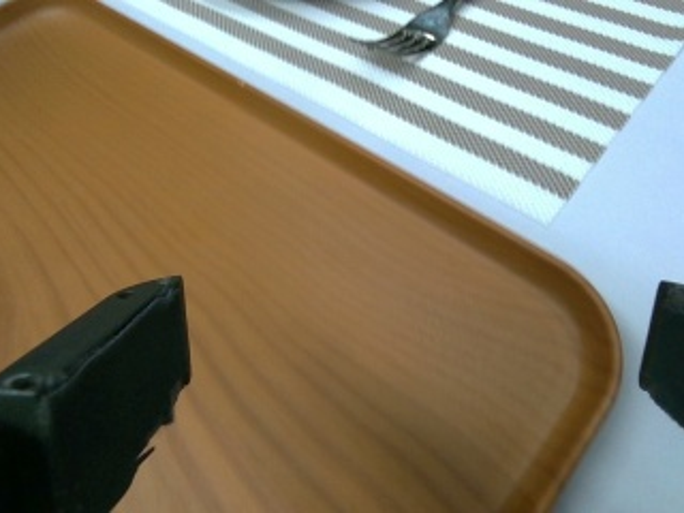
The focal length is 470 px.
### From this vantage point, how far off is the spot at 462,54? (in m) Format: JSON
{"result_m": 0.227}

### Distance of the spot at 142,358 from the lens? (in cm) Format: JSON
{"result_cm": 7.3}

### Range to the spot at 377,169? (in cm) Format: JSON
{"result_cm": 18.0}

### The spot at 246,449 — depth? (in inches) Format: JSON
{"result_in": 5.6}

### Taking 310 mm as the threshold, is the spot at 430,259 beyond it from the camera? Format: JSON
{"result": false}

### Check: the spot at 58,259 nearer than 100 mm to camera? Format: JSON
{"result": false}

